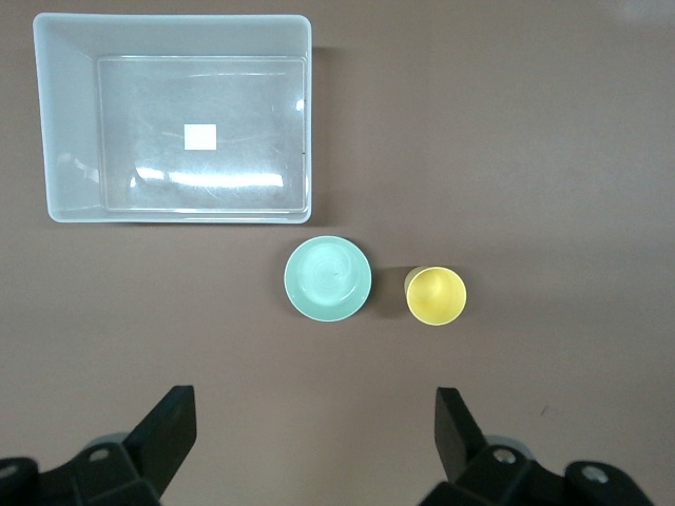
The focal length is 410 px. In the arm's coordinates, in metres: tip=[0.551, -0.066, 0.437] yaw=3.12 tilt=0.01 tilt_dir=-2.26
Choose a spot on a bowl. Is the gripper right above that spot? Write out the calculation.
Bowl: at (327, 278)
Where the gripper would land: (332, 276)
Offset right in the picture ~ -0.007 m
Offset up in the picture ~ -0.003 m
Picture right, in the arm's axes = (cos(yaw), sin(yaw)) = (cos(3.12), sin(3.12)) = (-1.000, 0.022)
Picture up, in the arm's axes = (-sin(yaw), cos(yaw)) = (-0.022, -1.000)
Move = offset right * picture right + offset up * picture up = -0.007 * (-1.000, 0.022) + (-0.003) * (-0.022, -1.000) = (0.007, 0.003) m
Target = tip + move = (0.551, -0.066) + (0.007, 0.003) = (0.558, -0.063) m
Distance to move = sqrt(0.007**2 + 0.003**2) = 0.008 m
Lined up (within 0.02 m)? 0.008 < 0.02, so yes
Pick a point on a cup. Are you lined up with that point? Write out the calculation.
Cup: at (436, 296)
Where the gripper would land: (332, 276)
Offset right in the picture ~ 0.144 m
Offset up in the picture ~ -0.026 m
Picture right, in the arm's axes = (cos(yaw), sin(yaw)) = (cos(3.12), sin(3.12)) = (-1.000, 0.022)
Picture up, in the arm's axes = (-sin(yaw), cos(yaw)) = (-0.022, -1.000)
Move = offset right * picture right + offset up * picture up = 0.144 * (-1.000, 0.022) + (-0.026) * (-0.022, -1.000) = (-0.143, 0.029) m
Target = tip + move = (0.551, -0.066) + (-0.143, 0.029) = (0.408, -0.037) m
Distance to move = sqrt((-0.143)**2 + 0.029**2) = 0.146 m
Lined up (within 0.02 m)? 0.146 >= 0.02, so no
